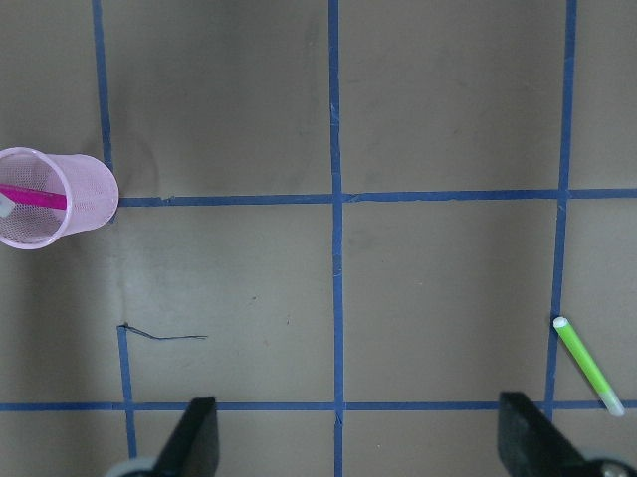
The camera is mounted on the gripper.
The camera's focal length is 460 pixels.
Estimate depth: the surface at (496, 291).
[A] 0.508 meters
[B] 4.091 meters
[C] 1.019 meters
[D] 2.041 meters
Answer:
[A]
What's the distance from my viewpoint to the surface at (58, 432)?
[A] 0.552 meters
[B] 0.253 meters
Answer:
[A]
From where this photo was taken, how far away is the surface at (141, 412)?
[A] 0.544 meters
[B] 1.612 meters
[C] 0.782 meters
[D] 1.123 meters
Answer:
[A]
Please report the distance between the lens and the surface at (110, 49).
[A] 0.482 meters
[B] 0.959 meters
[C] 1.907 meters
Answer:
[A]
